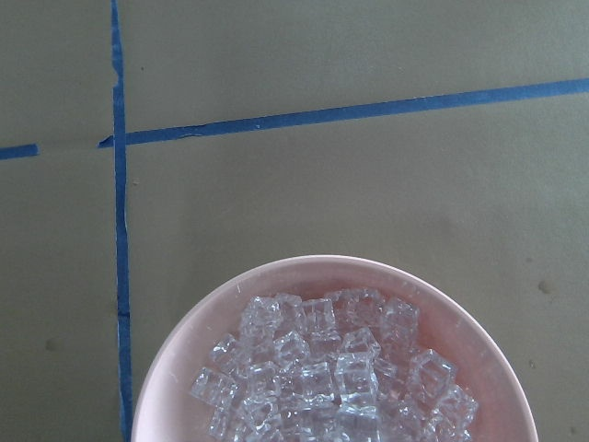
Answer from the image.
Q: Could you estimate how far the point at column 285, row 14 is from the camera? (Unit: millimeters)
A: It's roughly 343 mm from the lens.
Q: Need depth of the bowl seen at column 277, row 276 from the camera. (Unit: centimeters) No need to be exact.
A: About 24 cm.
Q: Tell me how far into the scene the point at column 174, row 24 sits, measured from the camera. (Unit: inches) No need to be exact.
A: The camera is 14 in from the point at column 174, row 24.
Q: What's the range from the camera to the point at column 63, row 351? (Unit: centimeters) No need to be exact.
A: The camera is 34 cm from the point at column 63, row 351.
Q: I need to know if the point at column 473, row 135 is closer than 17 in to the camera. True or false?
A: True.
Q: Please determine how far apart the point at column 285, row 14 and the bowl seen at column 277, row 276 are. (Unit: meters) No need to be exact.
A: Approximately 0.22 m.
